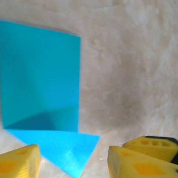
Query: How far away along the pointing direction is the teal paper seen at (x=40, y=79) from the gripper fingertips?
A: 6 cm
B: 9 cm
Result: B
Query: Left or right of the claw is the teal paper seen at (x=40, y=79)?
A: left
B: right
Result: A
